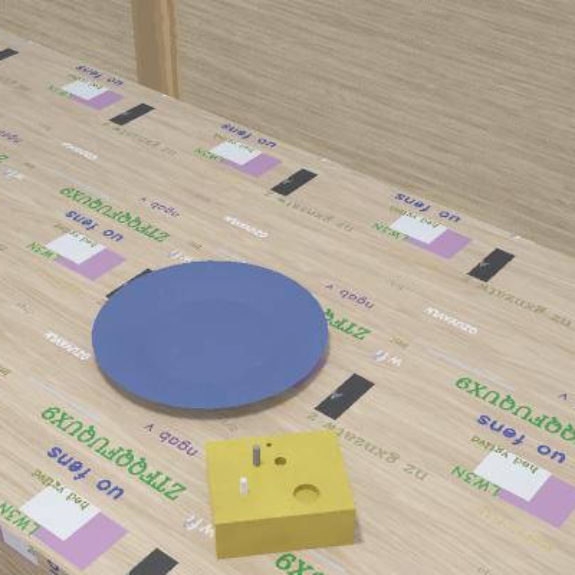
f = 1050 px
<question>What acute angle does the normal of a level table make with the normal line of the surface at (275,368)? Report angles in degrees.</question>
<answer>18 deg.</answer>
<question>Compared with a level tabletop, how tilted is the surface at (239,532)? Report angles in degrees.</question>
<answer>90 deg.</answer>
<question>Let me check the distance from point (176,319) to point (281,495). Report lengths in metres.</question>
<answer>0.289 meters.</answer>
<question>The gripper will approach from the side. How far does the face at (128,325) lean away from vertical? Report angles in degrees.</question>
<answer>73 deg.</answer>
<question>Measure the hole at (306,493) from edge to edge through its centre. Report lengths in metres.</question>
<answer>0.021 meters.</answer>
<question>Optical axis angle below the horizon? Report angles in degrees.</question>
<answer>36 deg.</answer>
